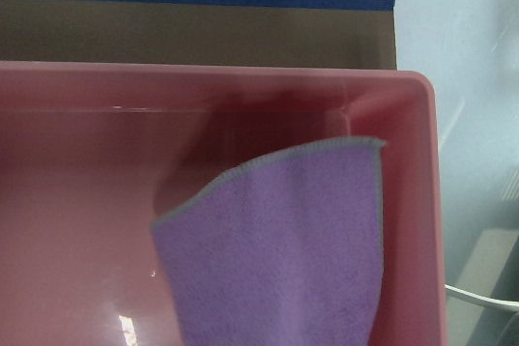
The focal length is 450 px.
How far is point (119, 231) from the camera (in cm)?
31.1
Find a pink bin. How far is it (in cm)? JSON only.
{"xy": [81, 151], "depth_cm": 30.9}
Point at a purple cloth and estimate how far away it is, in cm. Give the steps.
Pixel: (273, 255)
Opposite edges: (159, 255), (382, 252)
Apparent span = √((382 − 159)² + (255 − 252)²) = 223 px
Actual span ≈ 14.9 cm
Distance from the camera = focal length × actual span / apparent span = 450 × 14.9 / 223 = 30.1 cm
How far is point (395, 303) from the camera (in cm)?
29.8
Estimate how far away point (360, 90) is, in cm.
28.4
